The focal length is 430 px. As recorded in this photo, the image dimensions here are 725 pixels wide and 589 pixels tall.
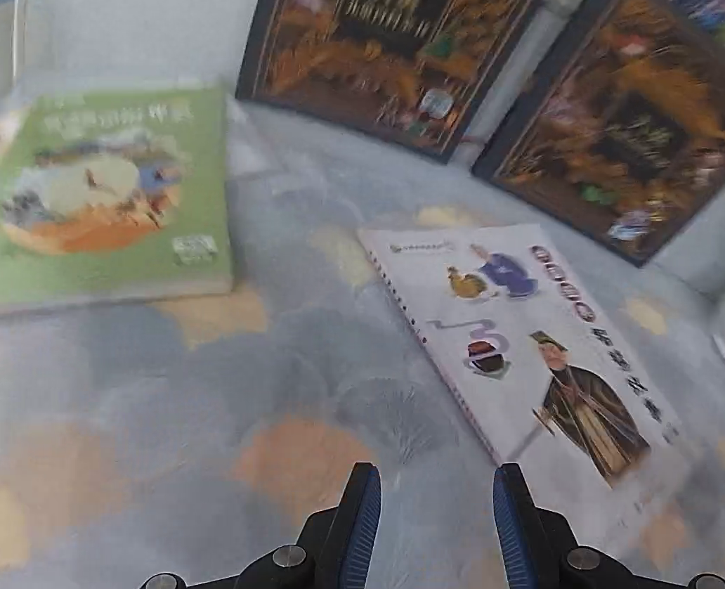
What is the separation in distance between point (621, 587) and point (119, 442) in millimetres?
167

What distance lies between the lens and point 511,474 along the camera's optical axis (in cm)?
10.1

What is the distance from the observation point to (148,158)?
0.789 feet

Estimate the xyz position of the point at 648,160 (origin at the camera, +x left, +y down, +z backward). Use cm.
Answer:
(-23.5, -12.6, -29.8)

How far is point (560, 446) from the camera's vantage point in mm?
197

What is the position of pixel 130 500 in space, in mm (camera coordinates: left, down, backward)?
(89, 69, -129)

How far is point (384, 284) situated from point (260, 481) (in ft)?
0.422

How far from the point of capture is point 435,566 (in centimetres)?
14.2

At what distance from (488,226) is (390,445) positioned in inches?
8.05

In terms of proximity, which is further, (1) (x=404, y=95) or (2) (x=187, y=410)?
(1) (x=404, y=95)

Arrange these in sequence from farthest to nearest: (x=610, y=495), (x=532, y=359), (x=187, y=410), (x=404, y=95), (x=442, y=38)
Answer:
(x=404, y=95) → (x=442, y=38) → (x=532, y=359) → (x=610, y=495) → (x=187, y=410)

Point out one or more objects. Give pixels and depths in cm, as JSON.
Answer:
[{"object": "tabletop", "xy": [85, 459], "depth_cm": 13.2}, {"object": "white picture book", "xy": [528, 347], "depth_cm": 24.1}]

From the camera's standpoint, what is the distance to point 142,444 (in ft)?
0.472

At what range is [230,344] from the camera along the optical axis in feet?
0.608

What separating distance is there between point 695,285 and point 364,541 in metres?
0.517

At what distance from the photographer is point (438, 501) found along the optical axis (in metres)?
0.162

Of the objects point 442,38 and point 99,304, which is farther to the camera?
point 442,38

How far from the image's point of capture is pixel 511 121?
32.2 cm
